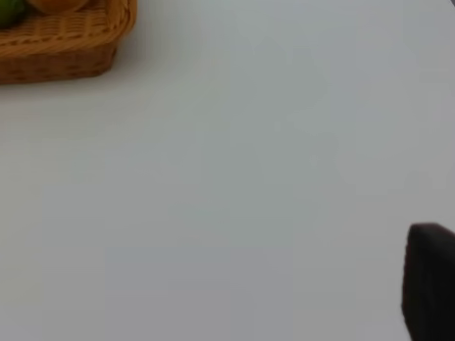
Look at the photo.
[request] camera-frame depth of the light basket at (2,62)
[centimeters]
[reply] 51.0
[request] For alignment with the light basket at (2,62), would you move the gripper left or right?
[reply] left
